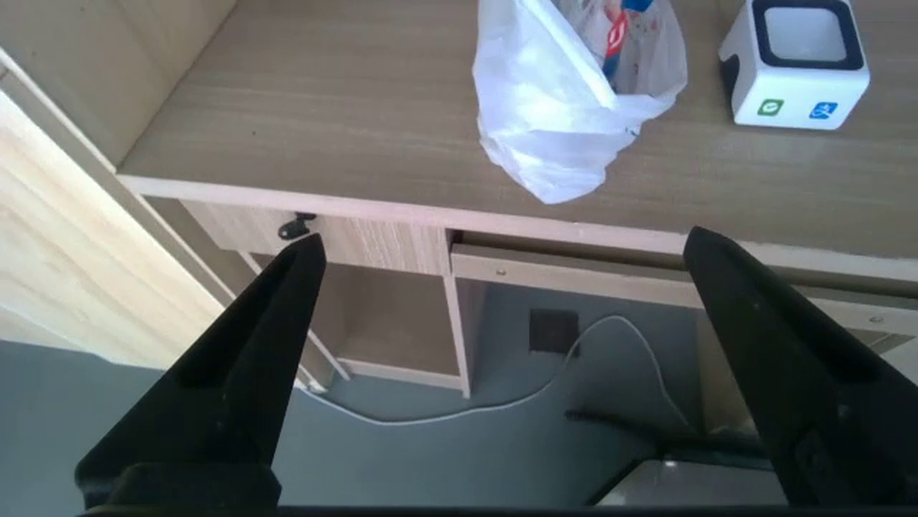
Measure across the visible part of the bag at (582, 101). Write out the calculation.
Actual size ≈ 15.5 cm
Edge pixels: (479, 101), (673, 101)
Size in pixels = 673 − 479 = 194 px
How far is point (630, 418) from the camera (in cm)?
98.9
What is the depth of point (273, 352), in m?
0.10
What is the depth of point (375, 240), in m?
0.50
